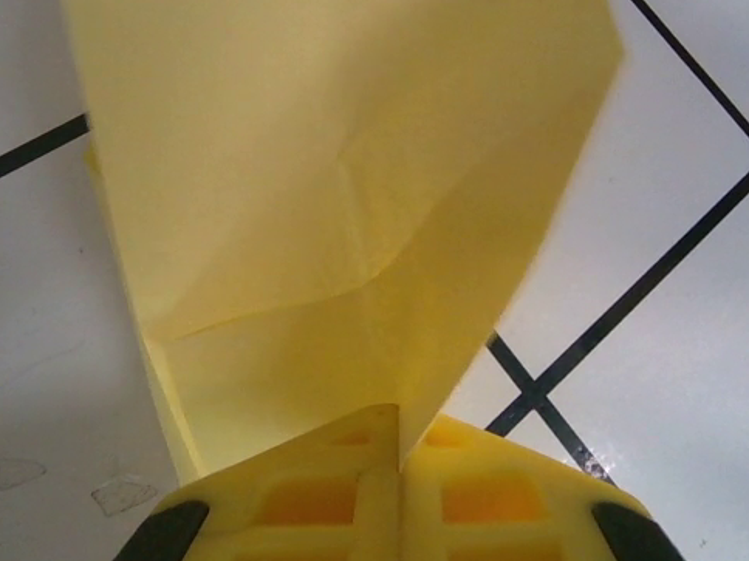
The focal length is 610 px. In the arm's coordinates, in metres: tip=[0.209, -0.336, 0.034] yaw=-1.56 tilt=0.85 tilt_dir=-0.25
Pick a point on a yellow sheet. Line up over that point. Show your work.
Yellow sheet: at (347, 44)
Spot straight below the gripper: (354, 439)
Gap right in the image ≈ -0.004 m
Gap up in the image ≈ 0.086 m
Image right, in the arm's axes = (cos(yaw), sin(yaw)) = (cos(-1.56), sin(-1.56)) = (0.011, -1.000)
Image up, in the arm's axes = (-sin(yaw), cos(yaw)) = (1.000, 0.011)
Move = gap right × image right + gap up × image up = -0.004 × (0.011, -1.000) + 0.086 × (1.000, 0.011) = (0.086, 0.005) m
New position = tip + move = (0.209, -0.336) + (0.086, 0.005) = (0.295, -0.331) m
Length of the move = √(0.086² + 0.005²) = 0.086 m
Lined up before moving (within 0.02 m)? 0.086 ≥ 0.02, so no
